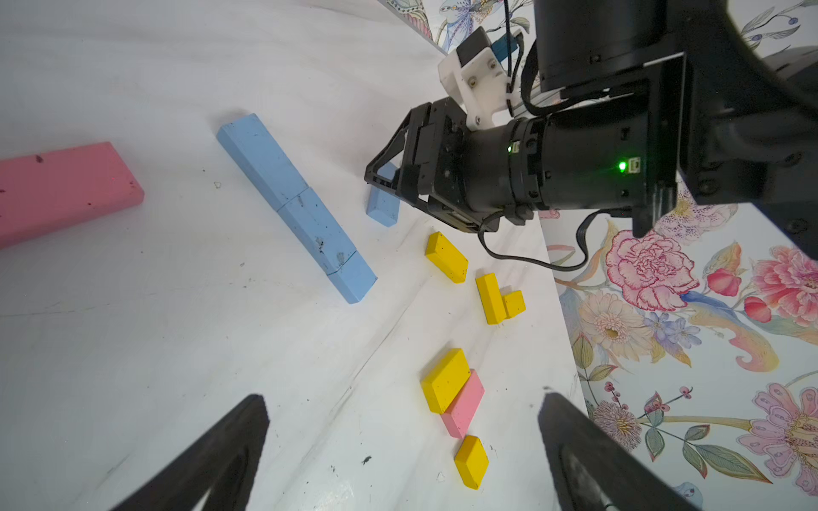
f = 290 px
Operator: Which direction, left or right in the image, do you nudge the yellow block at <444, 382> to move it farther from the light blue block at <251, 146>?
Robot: right
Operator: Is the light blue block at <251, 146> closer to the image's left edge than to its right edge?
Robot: yes
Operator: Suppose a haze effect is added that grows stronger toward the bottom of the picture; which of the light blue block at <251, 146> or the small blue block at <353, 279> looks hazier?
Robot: the small blue block
